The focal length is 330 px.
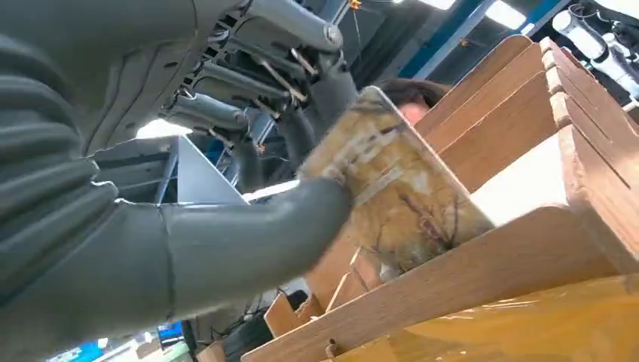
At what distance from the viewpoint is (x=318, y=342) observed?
12.8 centimetres

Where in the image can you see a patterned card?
(399, 197)

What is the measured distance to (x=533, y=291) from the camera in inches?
2.67
